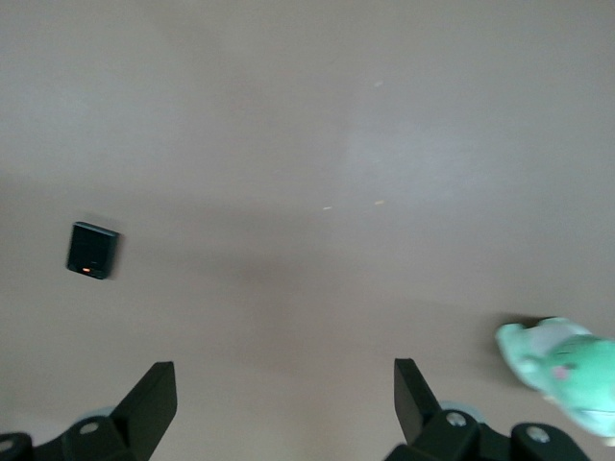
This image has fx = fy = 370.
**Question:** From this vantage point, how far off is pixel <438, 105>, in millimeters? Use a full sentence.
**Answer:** The camera sees pixel <438, 105> at a depth of 558 mm.

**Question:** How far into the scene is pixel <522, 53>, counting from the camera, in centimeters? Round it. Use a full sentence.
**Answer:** The camera is separated from pixel <522, 53> by 54 cm.

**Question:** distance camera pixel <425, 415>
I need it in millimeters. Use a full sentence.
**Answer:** Pixel <425, 415> has a depth from the camera of 113 mm.

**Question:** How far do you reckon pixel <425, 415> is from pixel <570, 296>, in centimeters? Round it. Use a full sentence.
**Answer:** The Euclidean distance from pixel <425, 415> to pixel <570, 296> measures 60 cm.

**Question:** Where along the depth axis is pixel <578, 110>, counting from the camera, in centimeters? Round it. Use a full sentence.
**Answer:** Pixel <578, 110> is at a depth of 54 cm.

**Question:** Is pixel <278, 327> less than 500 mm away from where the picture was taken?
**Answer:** no

